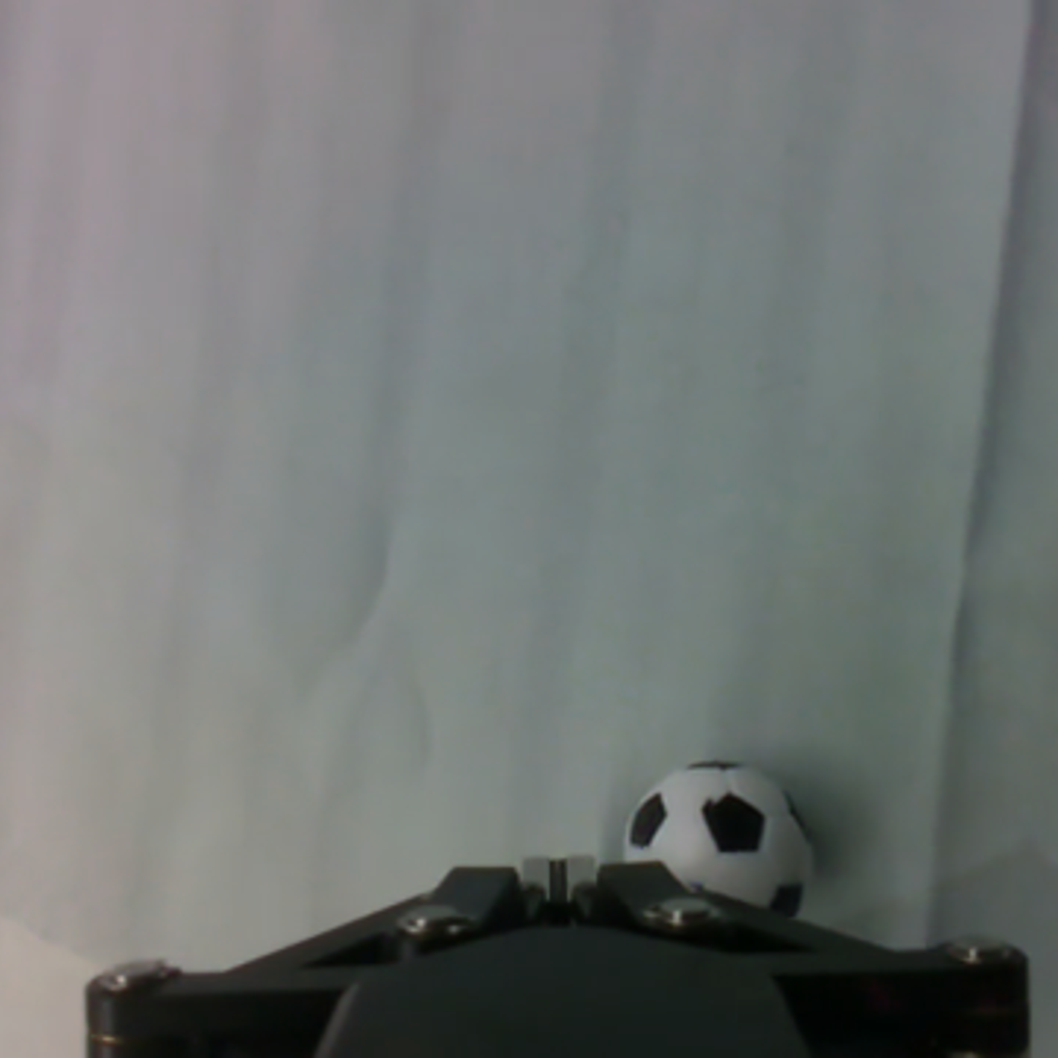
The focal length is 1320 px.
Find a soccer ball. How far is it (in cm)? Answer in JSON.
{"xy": [712, 824], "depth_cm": 23.8}
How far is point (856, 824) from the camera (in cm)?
26.1
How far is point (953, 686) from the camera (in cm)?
25.8
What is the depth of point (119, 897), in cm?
28.5
